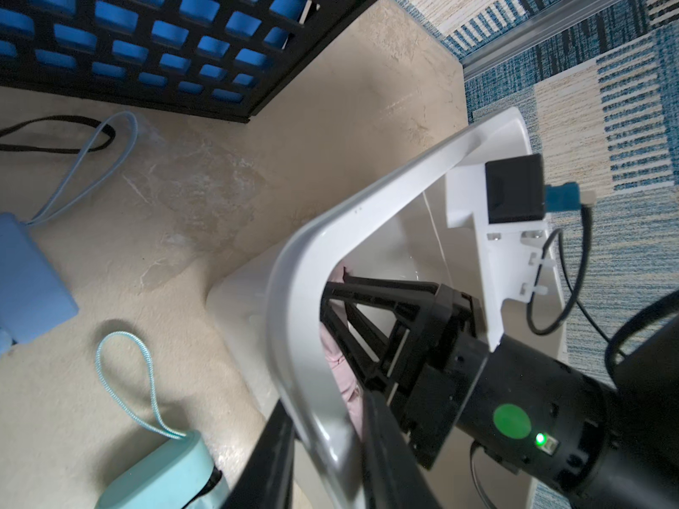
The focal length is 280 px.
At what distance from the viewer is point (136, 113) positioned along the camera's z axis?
0.573ft

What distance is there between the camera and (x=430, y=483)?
0.745 feet

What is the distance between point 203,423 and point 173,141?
17.8 centimetres

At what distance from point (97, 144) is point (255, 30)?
0.110m

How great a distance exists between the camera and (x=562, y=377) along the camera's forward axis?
15.2 centimetres

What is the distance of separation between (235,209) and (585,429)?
237 mm

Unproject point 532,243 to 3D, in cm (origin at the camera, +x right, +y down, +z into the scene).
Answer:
(10.3, -0.6, 15.4)

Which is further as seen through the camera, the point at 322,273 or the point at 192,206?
the point at 192,206

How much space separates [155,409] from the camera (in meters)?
0.168

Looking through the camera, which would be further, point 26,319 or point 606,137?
point 606,137

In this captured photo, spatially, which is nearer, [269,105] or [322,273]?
[322,273]

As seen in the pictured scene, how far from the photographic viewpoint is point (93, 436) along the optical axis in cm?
15.2

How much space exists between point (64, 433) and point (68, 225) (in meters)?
0.101

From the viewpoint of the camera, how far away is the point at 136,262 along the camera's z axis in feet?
0.557

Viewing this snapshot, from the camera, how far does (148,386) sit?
6.67 inches

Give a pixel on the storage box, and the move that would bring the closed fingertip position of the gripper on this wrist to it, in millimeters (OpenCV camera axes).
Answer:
(379, 189), offset (18, -72, 16)

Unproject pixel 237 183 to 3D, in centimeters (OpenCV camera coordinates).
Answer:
(-7.9, -5.2, 21.8)

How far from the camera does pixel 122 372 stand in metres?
0.161
